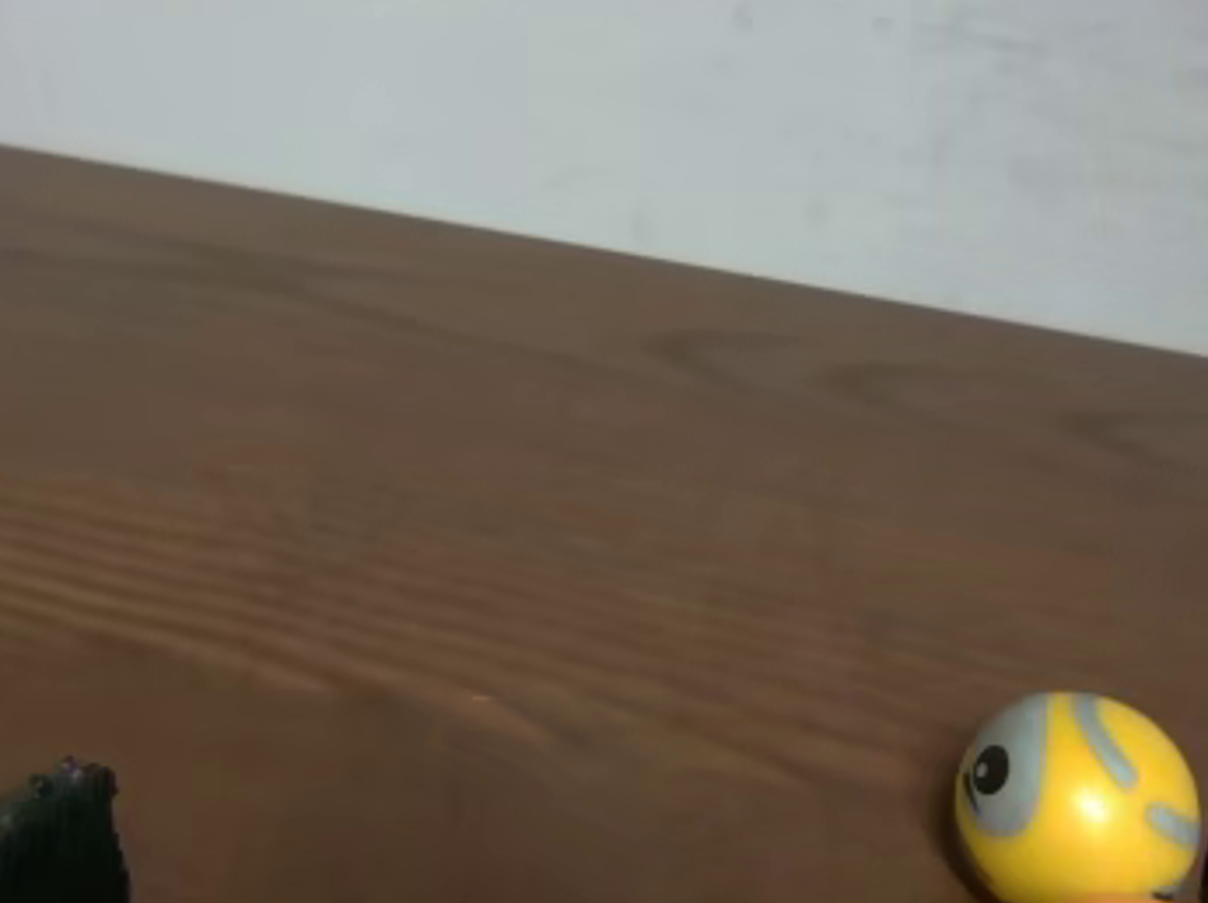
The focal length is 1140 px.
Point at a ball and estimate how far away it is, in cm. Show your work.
Position in the image: (1073, 789)
Endpoints: (959, 818), (1193, 779)
Size in the image = sqrt((1193 - 959)**2 + (818 - 779)**2) = 237 px
True size ~ 5.6 cm
Depth = focal length * true size / size in the image = 1140 * 5.6 / 237 = 26.9 cm
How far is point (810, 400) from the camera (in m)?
0.51
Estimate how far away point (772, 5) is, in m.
0.55
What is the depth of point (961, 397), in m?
0.53
